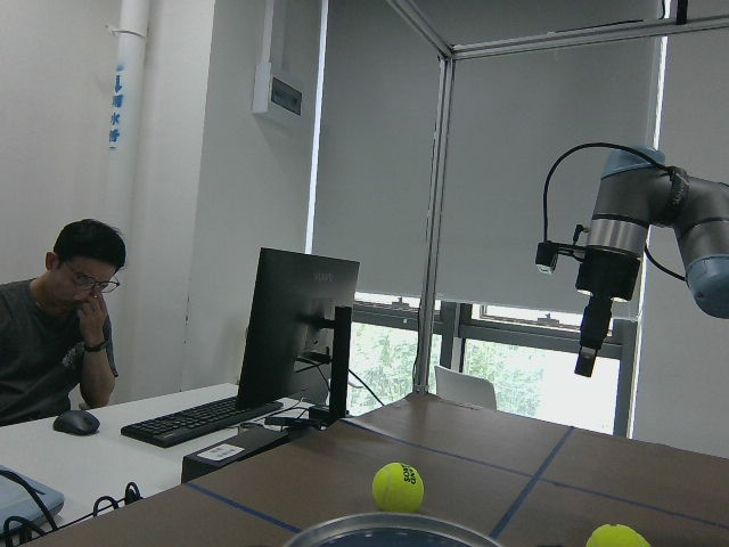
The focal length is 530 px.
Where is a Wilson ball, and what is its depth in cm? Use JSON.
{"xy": [399, 489], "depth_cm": 68.1}
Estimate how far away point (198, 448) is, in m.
1.140
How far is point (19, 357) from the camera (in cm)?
153.4
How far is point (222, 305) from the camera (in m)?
2.474
